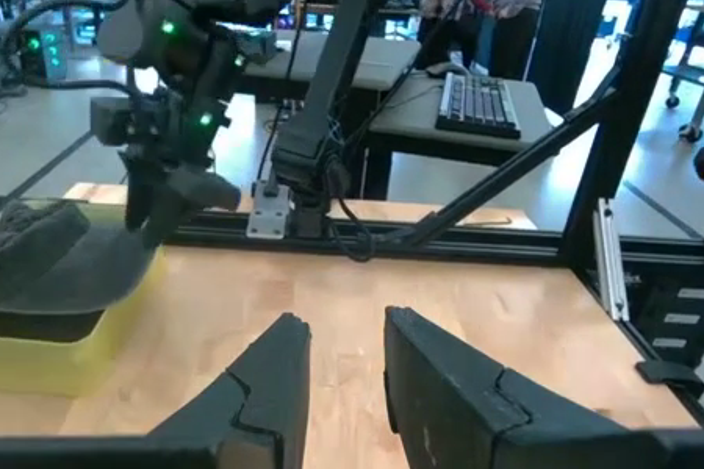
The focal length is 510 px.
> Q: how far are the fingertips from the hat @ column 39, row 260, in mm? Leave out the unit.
444
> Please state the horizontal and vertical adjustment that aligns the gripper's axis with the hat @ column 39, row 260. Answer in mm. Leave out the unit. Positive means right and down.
[-253, 131]
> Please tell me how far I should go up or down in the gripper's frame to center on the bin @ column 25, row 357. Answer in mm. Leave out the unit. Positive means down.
188
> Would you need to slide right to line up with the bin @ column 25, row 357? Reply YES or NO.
NO.
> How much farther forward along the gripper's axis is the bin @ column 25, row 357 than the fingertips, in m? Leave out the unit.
0.266
